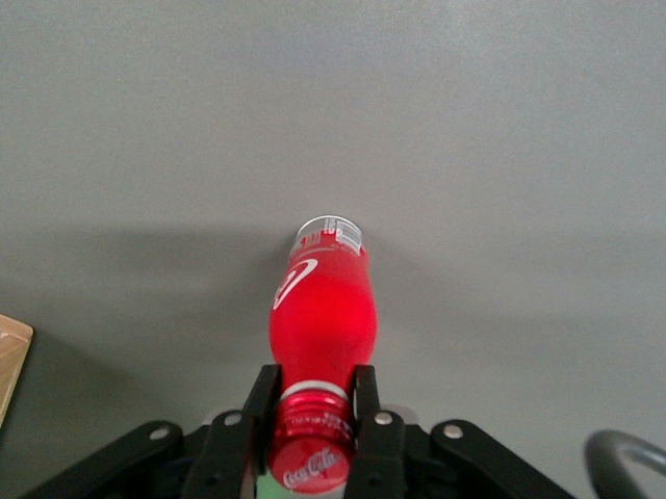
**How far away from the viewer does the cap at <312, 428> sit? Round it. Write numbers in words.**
eleven centimetres

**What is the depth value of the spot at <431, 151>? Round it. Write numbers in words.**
twenty-seven centimetres

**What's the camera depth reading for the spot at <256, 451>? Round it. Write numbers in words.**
eleven centimetres

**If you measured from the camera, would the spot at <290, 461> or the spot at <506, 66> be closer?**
the spot at <290, 461>

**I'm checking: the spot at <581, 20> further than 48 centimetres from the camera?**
no

